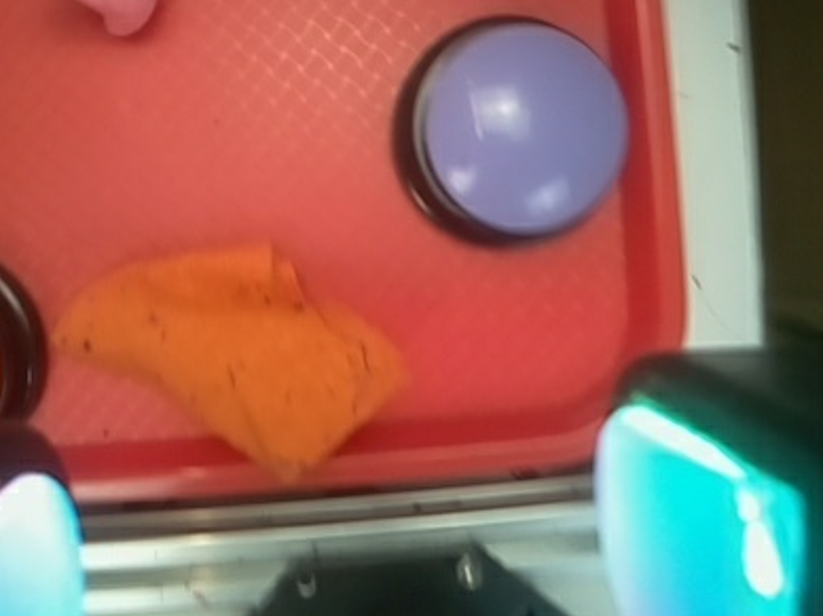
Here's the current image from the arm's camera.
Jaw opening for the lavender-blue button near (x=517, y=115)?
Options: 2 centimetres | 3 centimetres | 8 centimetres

8 centimetres

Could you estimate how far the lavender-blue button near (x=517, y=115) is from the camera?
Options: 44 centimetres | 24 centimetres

24 centimetres

